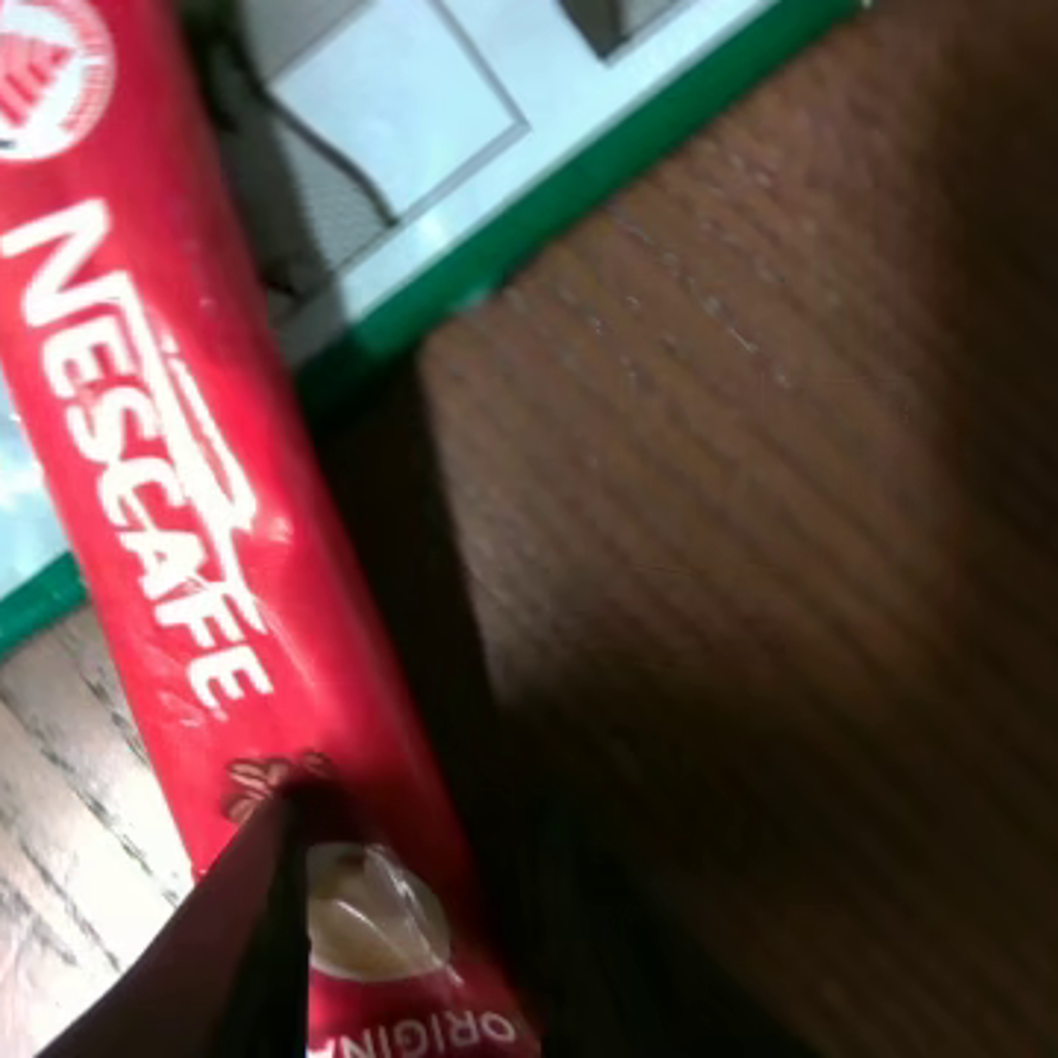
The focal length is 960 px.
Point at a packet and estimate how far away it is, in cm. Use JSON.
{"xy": [39, 98], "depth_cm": 8.0}
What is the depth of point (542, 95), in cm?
8.8
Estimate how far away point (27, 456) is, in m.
0.099
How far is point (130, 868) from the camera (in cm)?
10.8
